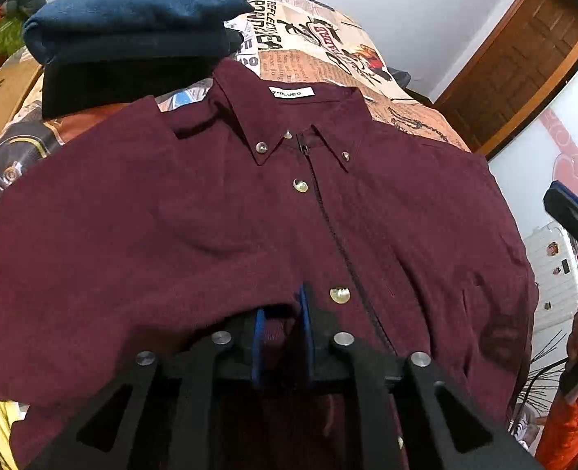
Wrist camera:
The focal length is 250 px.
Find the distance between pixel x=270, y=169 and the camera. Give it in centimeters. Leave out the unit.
18.5
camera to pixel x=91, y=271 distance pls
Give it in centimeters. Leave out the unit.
10.4
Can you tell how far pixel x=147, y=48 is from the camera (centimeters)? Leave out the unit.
17.3
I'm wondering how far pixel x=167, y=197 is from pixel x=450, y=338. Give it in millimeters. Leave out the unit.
202
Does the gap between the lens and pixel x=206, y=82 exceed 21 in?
No.
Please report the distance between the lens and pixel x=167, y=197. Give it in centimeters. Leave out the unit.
14.0
